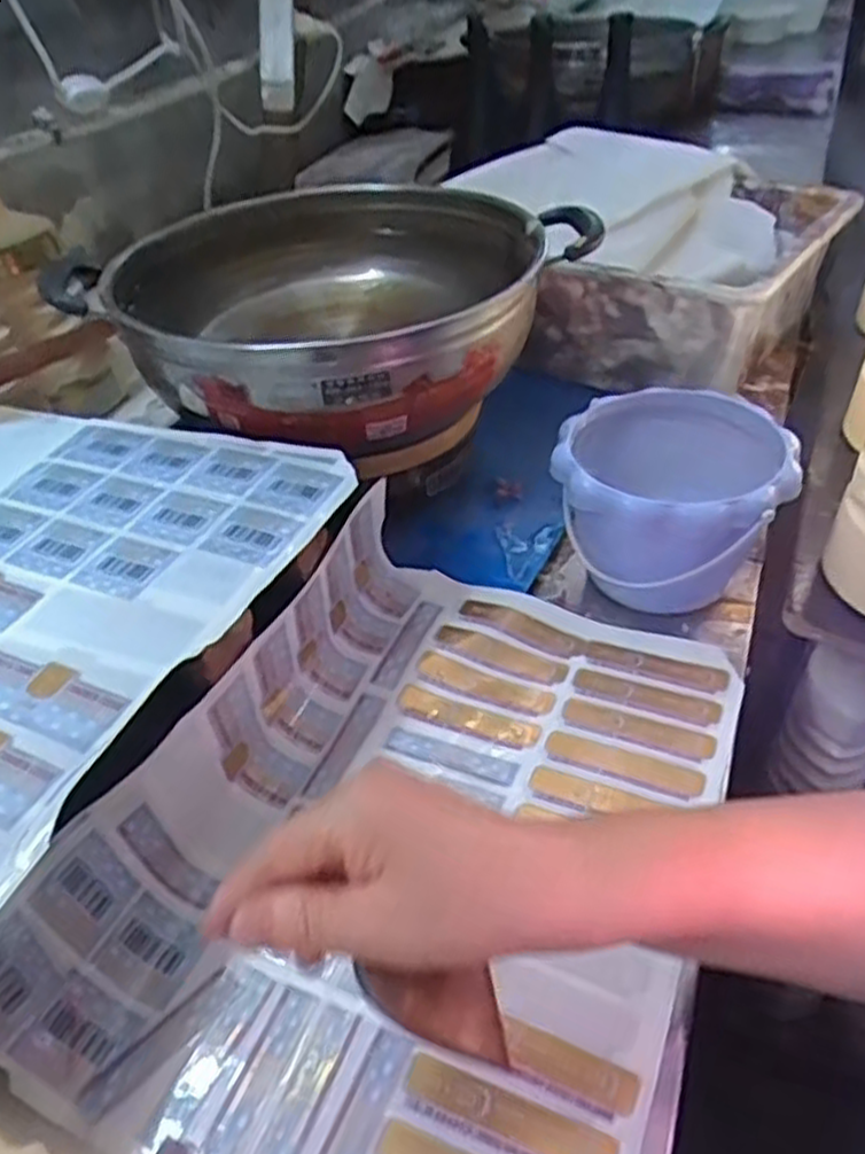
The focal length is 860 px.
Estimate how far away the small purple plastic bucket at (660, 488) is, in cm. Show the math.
Edges: (550, 472), (802, 472)
Actual span ≈ 18.1 cm
Apparent span = 802 - 550 = 252 px
Depth = focal length * actual span / apparent span = 860 * 18.1 / 252 = 61.8 cm
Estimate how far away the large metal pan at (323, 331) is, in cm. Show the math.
Edges: (59, 261), (573, 261)
Actual span ≈ 42.1 cm
Apparent span = 573 - 59 = 514 px
Depth = focal length * actual span / apparent span = 860 * 42.1 / 514 = 70.4 cm
